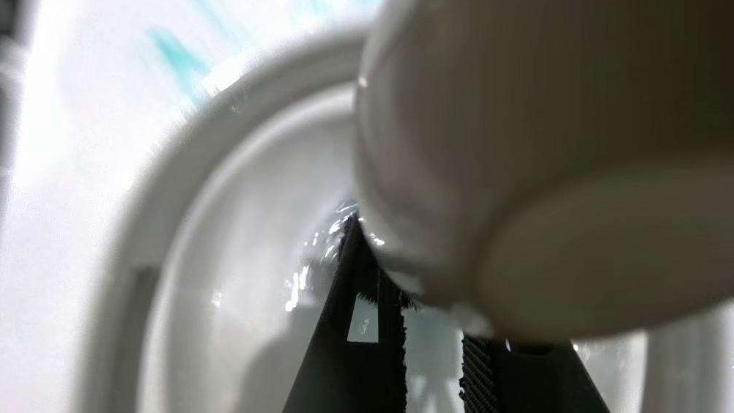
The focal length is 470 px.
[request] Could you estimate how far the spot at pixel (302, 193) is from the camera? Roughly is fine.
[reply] 32 cm.
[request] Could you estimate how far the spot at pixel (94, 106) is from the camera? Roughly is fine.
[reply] 21 cm.
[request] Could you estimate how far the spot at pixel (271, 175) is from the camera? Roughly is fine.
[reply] 29 cm.
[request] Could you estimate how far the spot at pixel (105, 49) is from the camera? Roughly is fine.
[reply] 21 cm.
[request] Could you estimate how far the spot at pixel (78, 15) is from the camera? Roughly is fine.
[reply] 21 cm.
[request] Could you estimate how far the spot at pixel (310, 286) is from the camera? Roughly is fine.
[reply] 35 cm.
